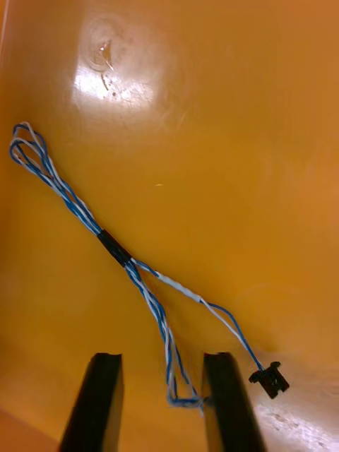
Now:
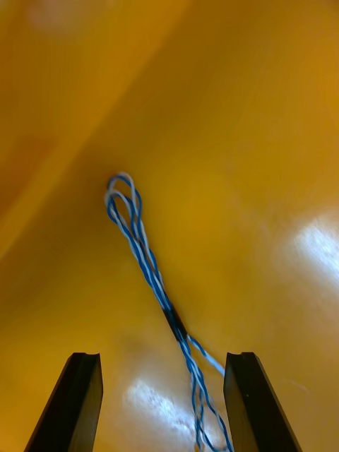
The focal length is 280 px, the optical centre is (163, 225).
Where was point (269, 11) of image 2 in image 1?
out of view
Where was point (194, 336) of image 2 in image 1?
[140, 258]
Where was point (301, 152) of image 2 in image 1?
[157, 26]
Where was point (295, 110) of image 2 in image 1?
out of view
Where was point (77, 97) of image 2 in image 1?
out of view
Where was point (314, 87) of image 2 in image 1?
out of view
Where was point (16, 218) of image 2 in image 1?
out of view
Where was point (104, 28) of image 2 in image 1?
out of view
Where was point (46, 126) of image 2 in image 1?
out of view
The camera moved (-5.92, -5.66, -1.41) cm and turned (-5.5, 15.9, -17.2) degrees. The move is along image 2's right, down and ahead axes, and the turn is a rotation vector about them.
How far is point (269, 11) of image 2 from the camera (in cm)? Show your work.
Same point in image 1: out of view, so can't triangulate
Estimated depth ≈ 9.7 cm
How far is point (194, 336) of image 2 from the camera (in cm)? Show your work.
Same point in image 1: (140, 258)
Lens distortion: small
With the camera's turn undone = (140, 258) rotated by (5.5, -15.9, 17.2) degrees = (54, 212)
Disparity in x = 54 - 194 = -140 px
Pixels from centre = 54 - 163 = -109 px
Depth = (focal length × move right - pixels from centre × move ahead) / disparity = (280 × (-5.92) - (-109) × (-1.41)) / (-140) = (-1657.6 - 153.69) / (-140) = -1811.29 / (-140) = 12.9 cm
